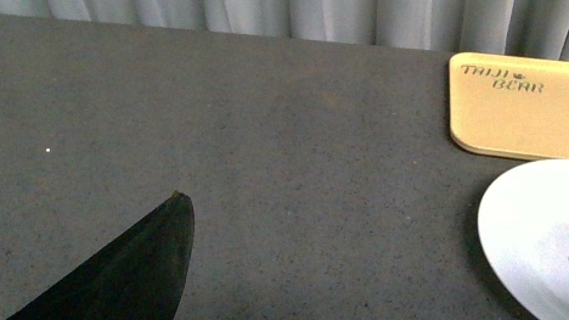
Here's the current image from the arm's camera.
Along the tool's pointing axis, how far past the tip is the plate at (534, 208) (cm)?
24.8 cm

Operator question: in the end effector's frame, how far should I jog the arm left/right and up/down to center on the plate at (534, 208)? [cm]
right: 16.2 cm, down: 22.0 cm

